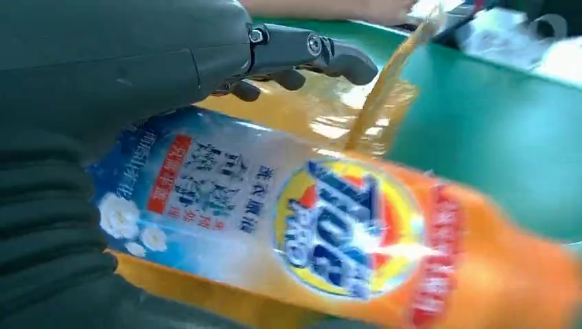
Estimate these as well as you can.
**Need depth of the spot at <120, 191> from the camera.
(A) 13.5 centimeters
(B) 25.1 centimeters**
(A) 13.5 centimeters

